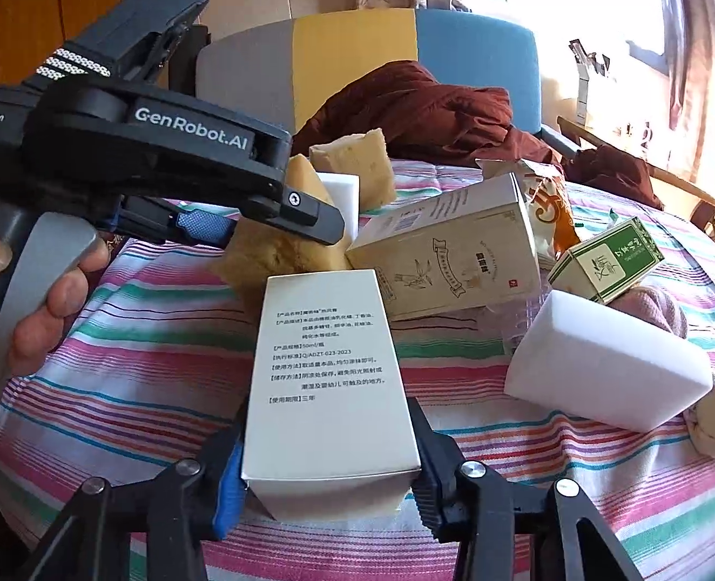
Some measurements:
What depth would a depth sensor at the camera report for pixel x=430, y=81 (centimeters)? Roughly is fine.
Around 42 centimeters.

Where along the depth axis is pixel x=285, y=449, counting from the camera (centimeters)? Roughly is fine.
Around 8 centimeters.

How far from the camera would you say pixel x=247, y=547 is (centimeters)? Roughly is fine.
Around 9 centimeters.

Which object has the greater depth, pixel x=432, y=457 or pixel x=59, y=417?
Pixel x=59, y=417.

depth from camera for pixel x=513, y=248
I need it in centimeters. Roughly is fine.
Around 14 centimeters.

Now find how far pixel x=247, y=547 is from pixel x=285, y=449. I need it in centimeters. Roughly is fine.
Around 6 centimeters.

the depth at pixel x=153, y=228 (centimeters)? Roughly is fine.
Around 15 centimeters.

